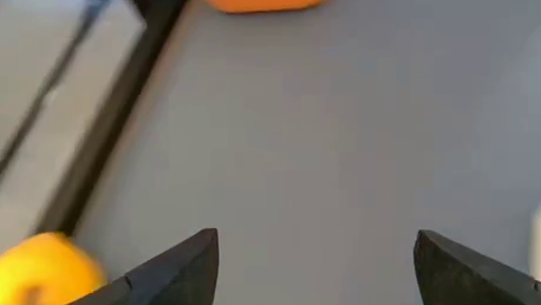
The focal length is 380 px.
Depth estimate for the spot at <203, 34>, please. Report lengths in centimetres. -> It's roughly 36.1 cm from the lens.
Depth estimate for the spot at <375, 11>, please. Report lengths in centimetres. -> It's roughly 32.6 cm from the lens.
Depth estimate for the spot at <223, 15>, please. Report lengths in centimetres. -> It's roughly 36.8 cm from the lens.
Depth estimate for the spot at <465, 188>, please. Report lengths in centimetres. -> It's roughly 23.5 cm from the lens.
Depth estimate for the spot at <73, 206>, please. Report lengths in centimetres. -> It's roughly 28.8 cm from the lens.
Depth estimate for the spot at <311, 122>, please. Report lengths in centimetres. -> It's roughly 28.7 cm from the lens.
I want to know how far the spot at <465, 188> is from the spot at <73, 206>. Report lengths in centimetres. -> Roughly 27.6 cm.
